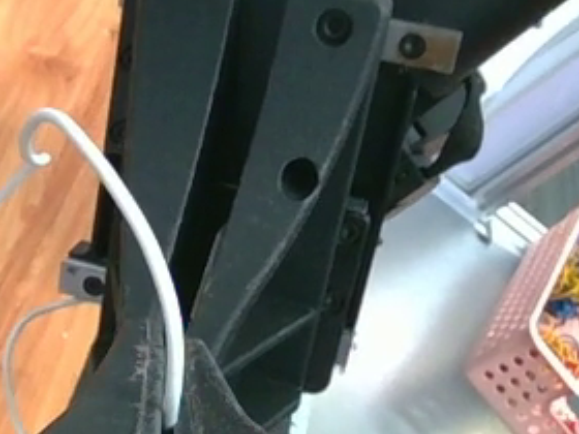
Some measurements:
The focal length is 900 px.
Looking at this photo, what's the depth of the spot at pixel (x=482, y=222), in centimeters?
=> It's roughly 95.2 centimeters from the lens.
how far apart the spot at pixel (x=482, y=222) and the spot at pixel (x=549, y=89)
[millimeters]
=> About 153 millimeters, straight-line.
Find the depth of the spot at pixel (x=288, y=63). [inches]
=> Close to 7.4 inches.
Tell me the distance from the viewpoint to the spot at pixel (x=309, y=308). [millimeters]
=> Close to 201 millimeters.
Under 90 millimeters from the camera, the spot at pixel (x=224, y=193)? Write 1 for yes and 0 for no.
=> 0
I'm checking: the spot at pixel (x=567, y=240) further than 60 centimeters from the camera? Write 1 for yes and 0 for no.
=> 1
